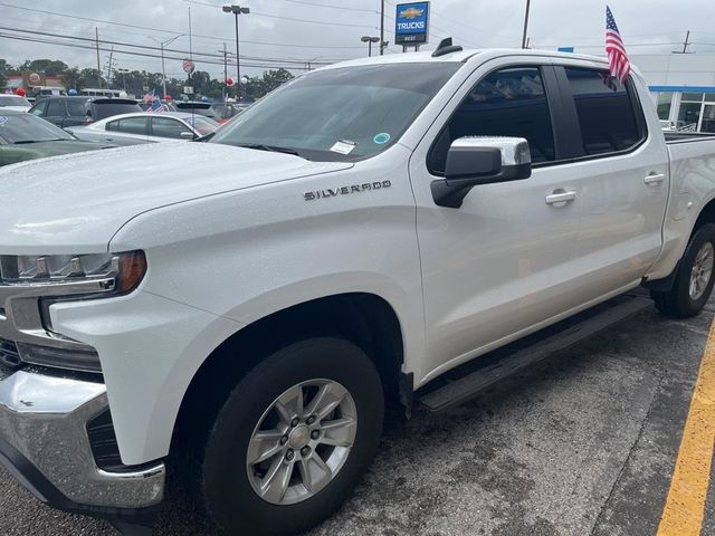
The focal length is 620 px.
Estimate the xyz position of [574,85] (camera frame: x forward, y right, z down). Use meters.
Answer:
(3.49, 1.23, -1.03)

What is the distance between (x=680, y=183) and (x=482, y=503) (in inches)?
109

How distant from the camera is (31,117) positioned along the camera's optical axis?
8.06m

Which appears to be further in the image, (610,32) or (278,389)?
(610,32)

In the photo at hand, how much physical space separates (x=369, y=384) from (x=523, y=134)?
1.51 m

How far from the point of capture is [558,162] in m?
3.21

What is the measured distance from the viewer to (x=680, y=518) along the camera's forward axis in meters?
2.60

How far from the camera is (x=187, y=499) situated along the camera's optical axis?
2.65 m

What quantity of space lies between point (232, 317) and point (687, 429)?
106 inches

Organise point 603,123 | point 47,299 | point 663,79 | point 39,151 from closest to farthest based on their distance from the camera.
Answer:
point 47,299 < point 603,123 < point 39,151 < point 663,79

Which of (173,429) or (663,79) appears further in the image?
(663,79)

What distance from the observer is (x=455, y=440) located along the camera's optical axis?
126 inches

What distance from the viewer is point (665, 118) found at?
3531cm

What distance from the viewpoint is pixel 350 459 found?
8.28ft

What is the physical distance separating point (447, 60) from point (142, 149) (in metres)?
1.51

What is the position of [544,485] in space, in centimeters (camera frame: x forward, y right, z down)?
(280, 85, 99)

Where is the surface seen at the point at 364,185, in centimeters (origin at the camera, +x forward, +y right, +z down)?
(230, 3, -31)

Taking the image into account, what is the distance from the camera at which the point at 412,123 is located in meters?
2.59

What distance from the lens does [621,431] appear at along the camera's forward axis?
10.8ft

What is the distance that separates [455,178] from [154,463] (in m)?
1.50

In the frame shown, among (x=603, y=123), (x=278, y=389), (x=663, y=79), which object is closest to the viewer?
(x=278, y=389)

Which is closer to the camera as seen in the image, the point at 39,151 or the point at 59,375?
the point at 59,375

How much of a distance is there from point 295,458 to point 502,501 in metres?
0.98
